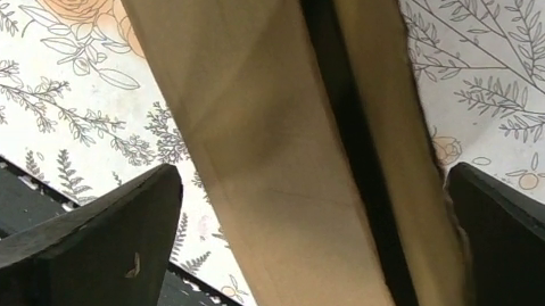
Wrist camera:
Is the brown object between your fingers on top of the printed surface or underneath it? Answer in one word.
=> On
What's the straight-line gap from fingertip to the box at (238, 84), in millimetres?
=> 44 millimeters
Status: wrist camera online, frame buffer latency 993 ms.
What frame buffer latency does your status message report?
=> The reported frame buffer latency is 993 ms.
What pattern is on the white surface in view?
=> Line-drawn leaves and flowers
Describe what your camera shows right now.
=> Two dark gripper fingers are on either side of a long brown cardboard-like object with a dark gap along it, over a white surface printed with leaves and flowers.
